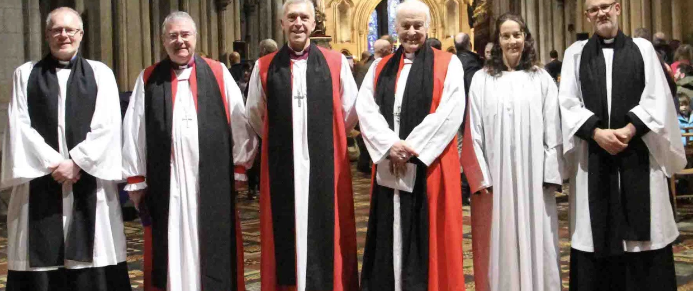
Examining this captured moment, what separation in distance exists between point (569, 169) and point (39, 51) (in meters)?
7.71

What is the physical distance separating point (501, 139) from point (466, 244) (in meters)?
3.38

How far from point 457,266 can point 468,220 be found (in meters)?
5.15

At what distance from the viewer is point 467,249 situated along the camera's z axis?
7.97 meters

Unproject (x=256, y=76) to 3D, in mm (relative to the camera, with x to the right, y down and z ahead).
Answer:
(-484, -370, 5208)

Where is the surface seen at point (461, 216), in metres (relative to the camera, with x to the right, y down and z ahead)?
(0.59, 0.36, 5.00)

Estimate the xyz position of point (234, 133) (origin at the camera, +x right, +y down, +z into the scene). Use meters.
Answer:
(-0.61, -0.07, 5.28)

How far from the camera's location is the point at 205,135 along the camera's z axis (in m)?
5.10

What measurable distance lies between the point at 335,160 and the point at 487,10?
25.5 meters

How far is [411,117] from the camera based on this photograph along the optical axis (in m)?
5.03

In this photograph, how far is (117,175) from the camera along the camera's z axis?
507 cm

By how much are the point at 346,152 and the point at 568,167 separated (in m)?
1.22

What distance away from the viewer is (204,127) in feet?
16.8

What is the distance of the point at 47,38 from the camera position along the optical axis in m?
5.20

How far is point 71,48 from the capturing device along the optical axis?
506 centimetres

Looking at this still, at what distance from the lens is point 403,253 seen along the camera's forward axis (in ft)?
16.4

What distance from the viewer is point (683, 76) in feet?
36.4

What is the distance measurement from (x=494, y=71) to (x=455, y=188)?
652mm

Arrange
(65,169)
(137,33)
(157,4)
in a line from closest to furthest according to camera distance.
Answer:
(65,169)
(137,33)
(157,4)

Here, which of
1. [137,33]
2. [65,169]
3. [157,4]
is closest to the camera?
[65,169]

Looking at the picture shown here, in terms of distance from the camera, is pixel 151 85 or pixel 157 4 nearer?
pixel 151 85

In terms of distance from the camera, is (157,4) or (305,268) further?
(157,4)

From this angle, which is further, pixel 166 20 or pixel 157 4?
pixel 157 4
